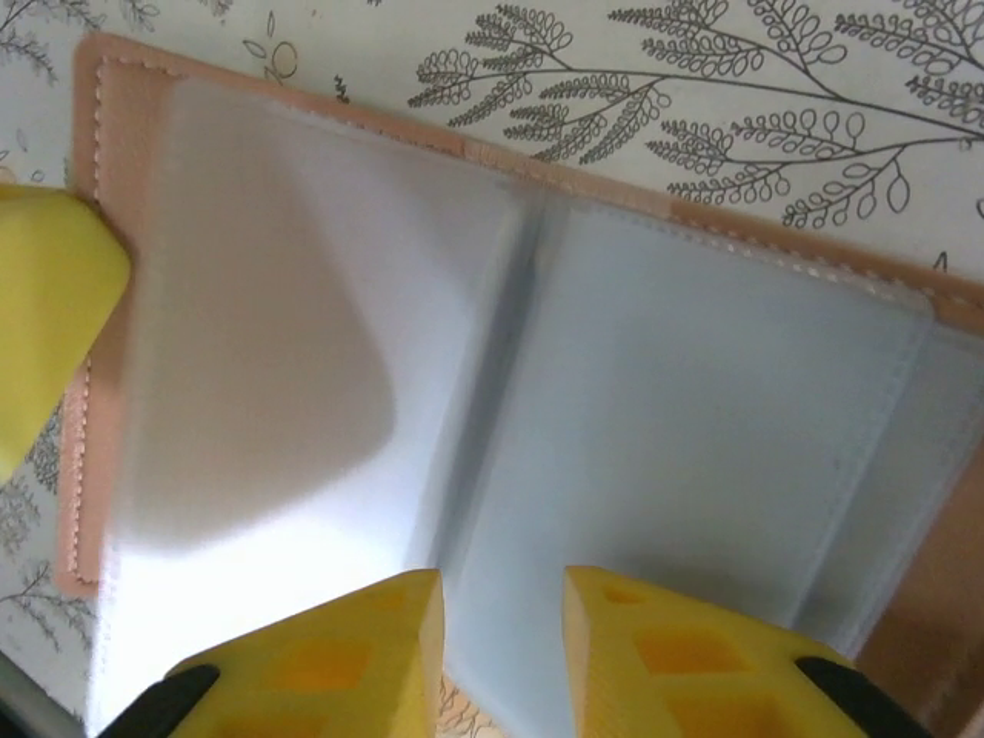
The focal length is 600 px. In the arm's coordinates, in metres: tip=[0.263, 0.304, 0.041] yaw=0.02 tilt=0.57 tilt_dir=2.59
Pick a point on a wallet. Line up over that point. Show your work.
Wallet: at (402, 345)
Spot straight below the gripper: (559, 542)
Error right in the picture ≈ -0.030 m
Error up in the picture ≈ 0.037 m
Picture right, in the arm's axes = (cos(yaw), sin(yaw)) = (cos(0.02), sin(0.02)) = (1.000, 0.020)
Picture up, in the arm's axes = (-sin(yaw), cos(yaw)) = (-0.020, 1.000)
Move = error right × picture right + error up × picture up = -0.030 × (1.000, 0.020) + 0.037 × (-0.020, 1.000) = (-0.031, 0.036) m
New position = tip + move = (0.263, 0.304) + (-0.031, 0.036) = (0.232, 0.340) m
Distance to move = √((-0.031)² + 0.036²) = 0.048 m
Lined up before the move (within 0.02 m)? 0.048 ≥ 0.02, so no
